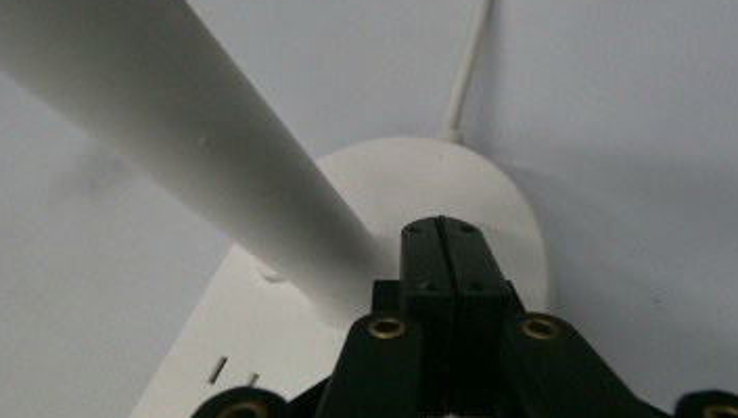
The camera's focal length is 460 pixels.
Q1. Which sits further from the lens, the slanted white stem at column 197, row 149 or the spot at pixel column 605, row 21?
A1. The spot at pixel column 605, row 21.

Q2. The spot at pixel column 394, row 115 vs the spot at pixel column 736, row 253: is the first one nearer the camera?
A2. No.

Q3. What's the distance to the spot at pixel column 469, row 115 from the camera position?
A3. 178 millimeters.

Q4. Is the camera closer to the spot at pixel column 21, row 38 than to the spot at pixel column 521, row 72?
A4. Yes.

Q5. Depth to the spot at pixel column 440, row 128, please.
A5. 176 millimeters.

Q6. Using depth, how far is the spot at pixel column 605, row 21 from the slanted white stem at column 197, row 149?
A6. 171 millimeters.

